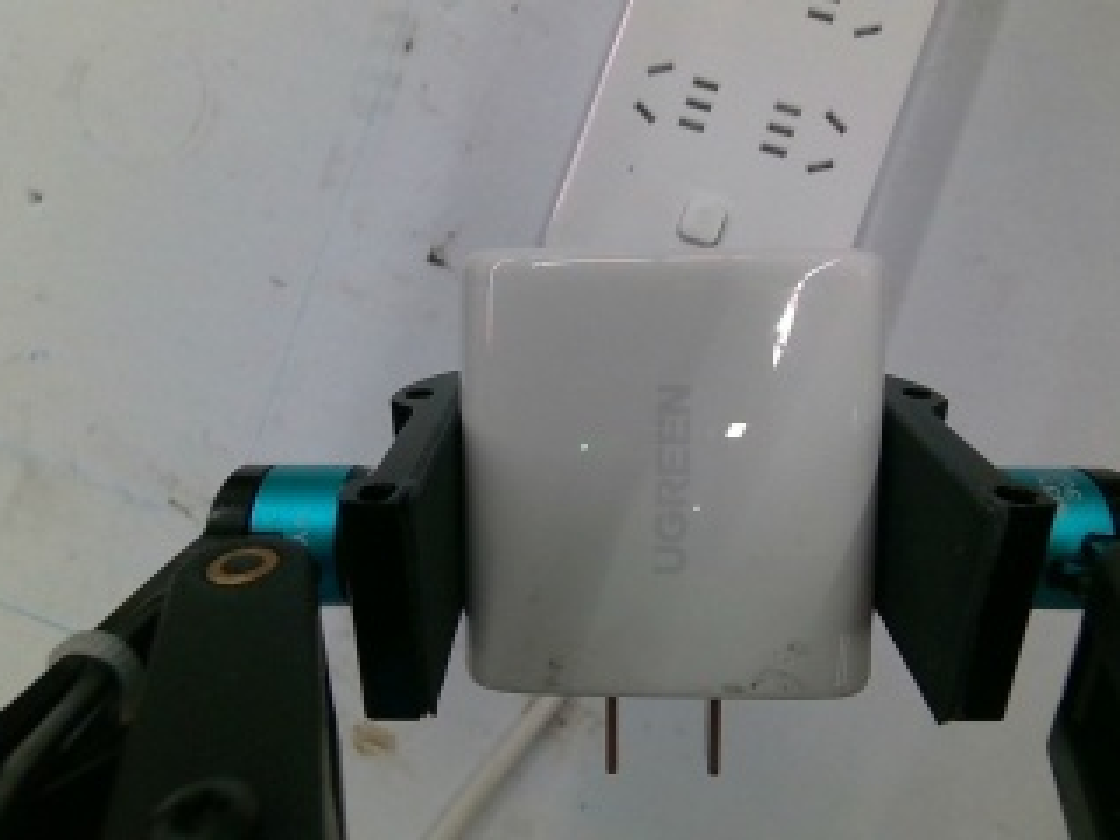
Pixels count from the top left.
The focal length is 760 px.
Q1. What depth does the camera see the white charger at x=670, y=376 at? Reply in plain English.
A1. Along the camera's viewing axis, the white charger at x=670, y=376 is 92 millimeters out.

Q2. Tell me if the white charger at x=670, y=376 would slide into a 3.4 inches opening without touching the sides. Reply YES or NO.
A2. YES.

